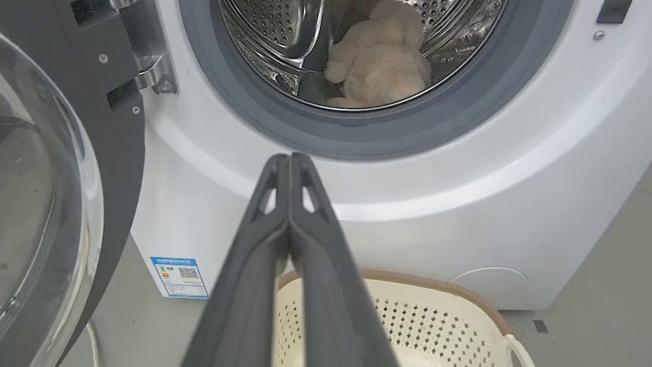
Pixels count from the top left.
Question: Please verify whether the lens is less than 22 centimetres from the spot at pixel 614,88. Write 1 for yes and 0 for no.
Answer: 0

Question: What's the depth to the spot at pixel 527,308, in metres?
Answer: Roughly 0.605 metres.

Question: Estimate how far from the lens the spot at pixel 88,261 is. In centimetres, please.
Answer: It's roughly 23.3 centimetres from the lens.

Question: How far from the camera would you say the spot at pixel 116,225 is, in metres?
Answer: Its depth is about 0.333 metres.

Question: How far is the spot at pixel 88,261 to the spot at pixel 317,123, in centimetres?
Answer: 27.7 centimetres or so.

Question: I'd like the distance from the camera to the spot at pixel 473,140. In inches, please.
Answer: That's 16.1 inches.

